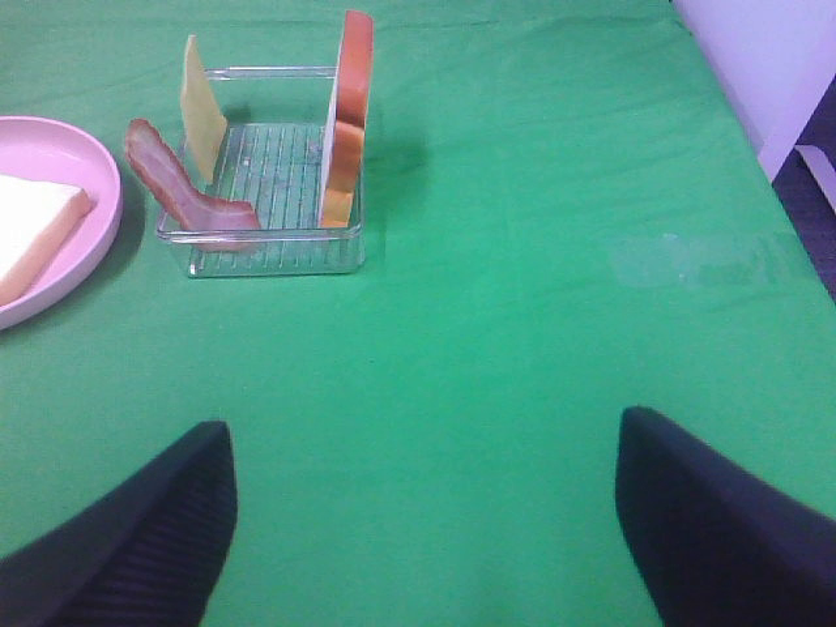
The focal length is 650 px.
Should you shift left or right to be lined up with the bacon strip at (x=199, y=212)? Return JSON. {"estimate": "left"}
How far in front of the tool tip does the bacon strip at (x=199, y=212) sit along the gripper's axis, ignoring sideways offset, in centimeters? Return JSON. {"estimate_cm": 36.1}
